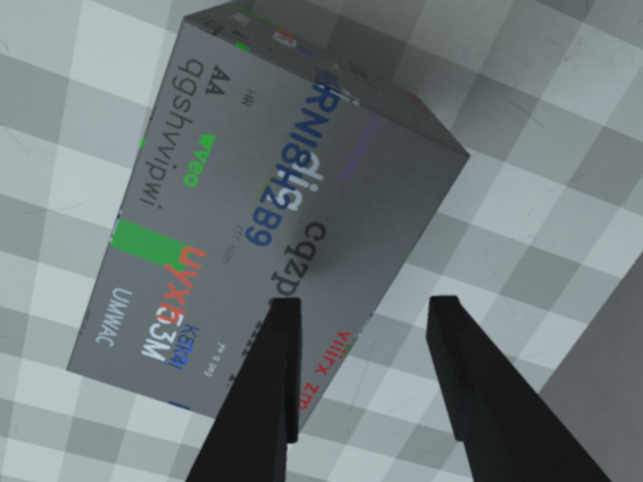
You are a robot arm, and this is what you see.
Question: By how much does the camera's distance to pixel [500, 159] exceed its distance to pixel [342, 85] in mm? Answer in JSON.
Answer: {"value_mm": 77}

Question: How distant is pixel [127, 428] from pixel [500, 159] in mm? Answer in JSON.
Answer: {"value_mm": 226}

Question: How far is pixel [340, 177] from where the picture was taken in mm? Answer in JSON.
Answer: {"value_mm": 136}

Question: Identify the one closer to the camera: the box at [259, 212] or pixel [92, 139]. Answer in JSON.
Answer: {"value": "box at [259, 212]"}

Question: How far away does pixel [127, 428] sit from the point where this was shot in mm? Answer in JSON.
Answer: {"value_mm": 277}

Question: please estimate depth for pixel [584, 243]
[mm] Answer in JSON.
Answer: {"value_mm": 233}

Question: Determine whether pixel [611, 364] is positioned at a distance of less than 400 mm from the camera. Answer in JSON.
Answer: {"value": false}

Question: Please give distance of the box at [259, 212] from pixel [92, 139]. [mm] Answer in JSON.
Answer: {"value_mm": 105}

